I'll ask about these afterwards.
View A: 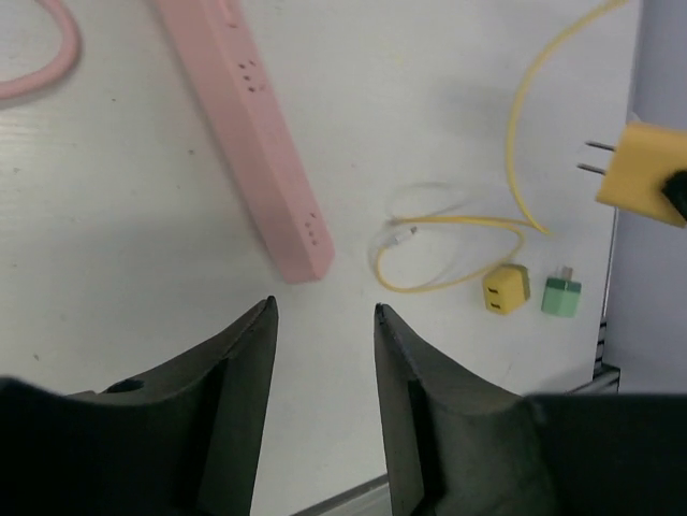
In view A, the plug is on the right.
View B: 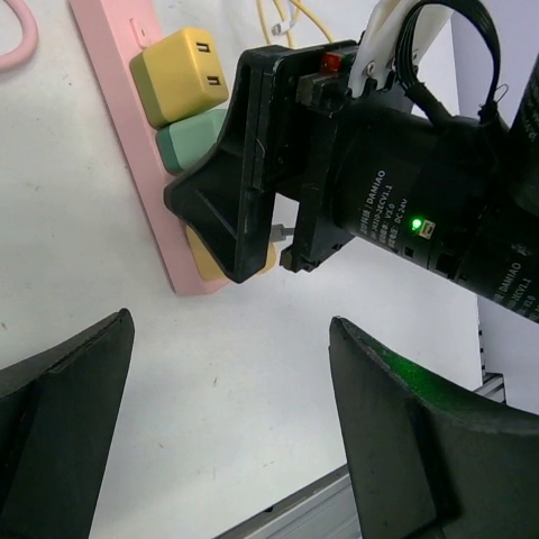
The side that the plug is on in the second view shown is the left.
